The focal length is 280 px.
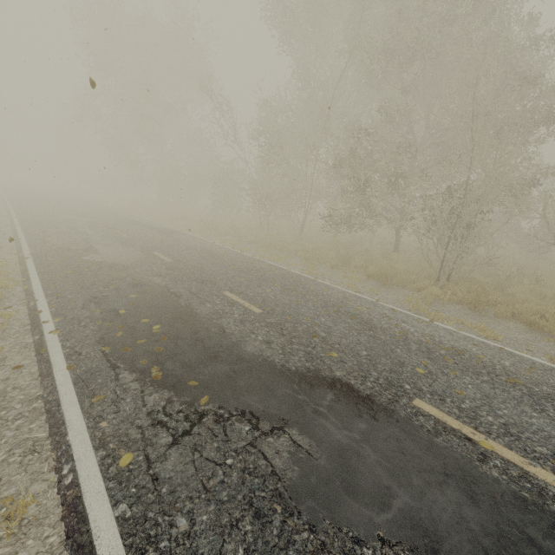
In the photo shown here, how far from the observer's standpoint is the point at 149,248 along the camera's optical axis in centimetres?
1127

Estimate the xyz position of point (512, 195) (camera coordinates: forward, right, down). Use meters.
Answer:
(12.85, 10.86, -3.80)

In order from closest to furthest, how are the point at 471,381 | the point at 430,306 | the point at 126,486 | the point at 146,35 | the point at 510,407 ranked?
the point at 126,486, the point at 510,407, the point at 471,381, the point at 430,306, the point at 146,35

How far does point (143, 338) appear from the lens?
4.97 meters

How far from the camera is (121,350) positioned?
15.1 feet

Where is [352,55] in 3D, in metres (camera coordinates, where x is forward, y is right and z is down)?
(13.22, 3.57, -10.55)

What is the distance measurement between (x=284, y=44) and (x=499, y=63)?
1122 centimetres

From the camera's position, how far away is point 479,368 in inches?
196

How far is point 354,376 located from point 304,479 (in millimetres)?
1909

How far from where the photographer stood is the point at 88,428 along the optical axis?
10.5 ft

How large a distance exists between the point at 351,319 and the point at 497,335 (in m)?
3.67

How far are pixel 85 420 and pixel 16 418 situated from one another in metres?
0.91

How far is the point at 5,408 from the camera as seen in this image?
139 inches

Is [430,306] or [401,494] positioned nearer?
[401,494]

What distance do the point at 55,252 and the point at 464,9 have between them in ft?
58.1

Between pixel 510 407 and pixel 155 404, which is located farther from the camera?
pixel 510 407

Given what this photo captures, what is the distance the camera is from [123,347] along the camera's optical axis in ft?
15.4

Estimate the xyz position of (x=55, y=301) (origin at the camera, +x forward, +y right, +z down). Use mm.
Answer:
(6203, -4972, 533)

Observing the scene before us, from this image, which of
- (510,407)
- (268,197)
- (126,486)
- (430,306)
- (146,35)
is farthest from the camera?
(146,35)

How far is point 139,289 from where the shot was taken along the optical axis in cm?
710

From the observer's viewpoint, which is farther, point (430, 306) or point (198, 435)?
point (430, 306)

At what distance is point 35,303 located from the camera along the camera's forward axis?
20.0 ft
